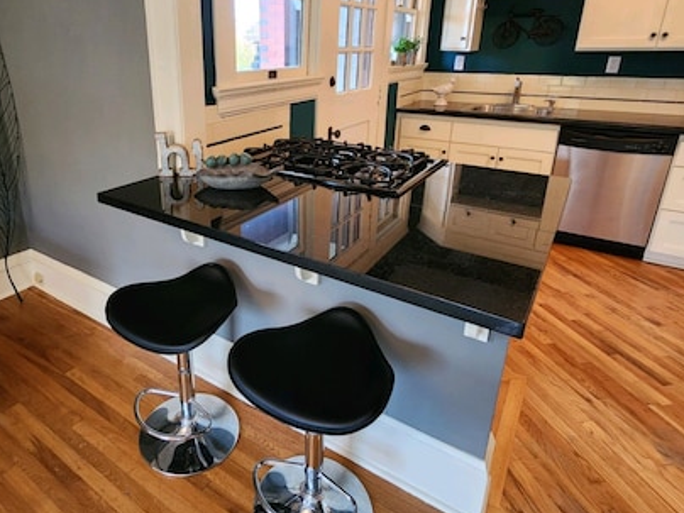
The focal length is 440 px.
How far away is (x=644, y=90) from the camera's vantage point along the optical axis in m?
3.52

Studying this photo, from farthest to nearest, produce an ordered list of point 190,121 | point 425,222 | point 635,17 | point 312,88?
point 635,17, point 312,88, point 190,121, point 425,222

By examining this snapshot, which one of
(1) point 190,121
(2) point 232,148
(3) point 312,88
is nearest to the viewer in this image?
(1) point 190,121

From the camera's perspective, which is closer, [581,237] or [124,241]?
[124,241]

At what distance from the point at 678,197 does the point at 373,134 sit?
1939mm

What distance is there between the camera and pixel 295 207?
1.37 metres

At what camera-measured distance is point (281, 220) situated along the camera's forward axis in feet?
4.14

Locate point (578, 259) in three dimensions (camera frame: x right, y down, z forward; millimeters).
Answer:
(1577, -20, 3366)

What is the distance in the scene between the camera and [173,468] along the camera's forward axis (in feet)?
5.04

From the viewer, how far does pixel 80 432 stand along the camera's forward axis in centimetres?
161

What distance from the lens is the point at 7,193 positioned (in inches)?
84.8

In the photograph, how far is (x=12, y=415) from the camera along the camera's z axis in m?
1.63

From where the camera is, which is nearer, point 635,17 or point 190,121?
point 190,121

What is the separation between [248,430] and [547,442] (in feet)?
3.64

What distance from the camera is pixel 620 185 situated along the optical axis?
3.20m

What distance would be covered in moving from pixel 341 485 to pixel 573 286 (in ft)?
6.81

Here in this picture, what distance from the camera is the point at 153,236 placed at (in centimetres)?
183

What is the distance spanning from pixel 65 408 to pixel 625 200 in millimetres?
3495

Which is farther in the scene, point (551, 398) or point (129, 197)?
point (551, 398)

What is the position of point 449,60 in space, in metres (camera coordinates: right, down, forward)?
(0.95, -1.83, 4.02)

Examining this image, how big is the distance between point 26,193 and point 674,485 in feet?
10.2

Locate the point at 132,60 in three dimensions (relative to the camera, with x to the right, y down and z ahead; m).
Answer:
(-0.82, -0.77, 1.52)

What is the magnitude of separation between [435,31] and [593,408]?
3289 millimetres
